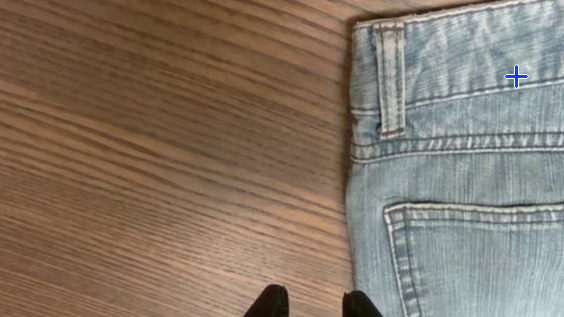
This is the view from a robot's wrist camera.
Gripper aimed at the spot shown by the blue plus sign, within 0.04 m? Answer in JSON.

{"estimate": false}

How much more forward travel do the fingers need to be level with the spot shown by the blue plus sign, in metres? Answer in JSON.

{"estimate_m": 0.125}

